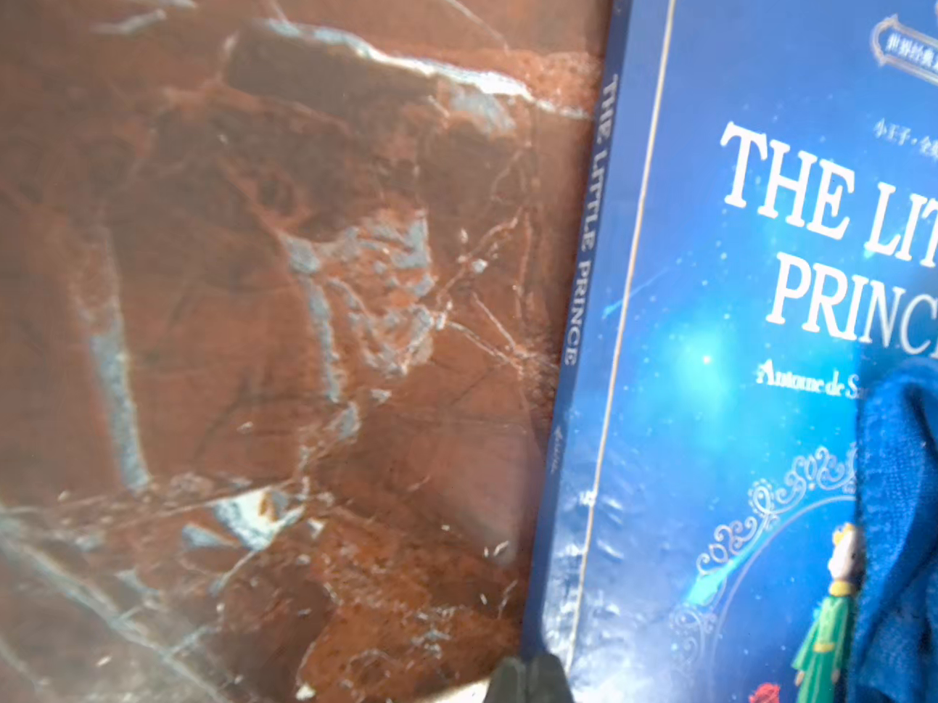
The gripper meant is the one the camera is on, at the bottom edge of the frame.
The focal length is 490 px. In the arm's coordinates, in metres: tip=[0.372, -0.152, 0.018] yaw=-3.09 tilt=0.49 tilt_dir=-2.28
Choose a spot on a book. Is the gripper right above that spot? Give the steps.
Book: pixel (875, 148)
Spot straight below the gripper: (514, 653)
Error right in the image ≈ 0.086 m
Error up in the image ≈ 0.103 m
Image right, in the arm's axes = (cos(yaw), sin(yaw)) = (cos(-3.09), sin(-3.09)) = (-0.999, -0.052)
Image up, in the arm's axes = (-sin(yaw), cos(yaw)) = (0.052, -0.999)
Move = error right × image right + error up × image up = 0.086 × (-0.999, -0.052) + 0.103 × (0.052, -0.999) = (-0.081, -0.107) m
Target = tip + move = (0.372, -0.152) + (-0.081, -0.107) = (0.291, -0.259) m
Distance to move = √((-0.081)² + (-0.107)²) = 0.134 m
Lined up (within 0.02 m)? 0.134 ≥ 0.02, so no
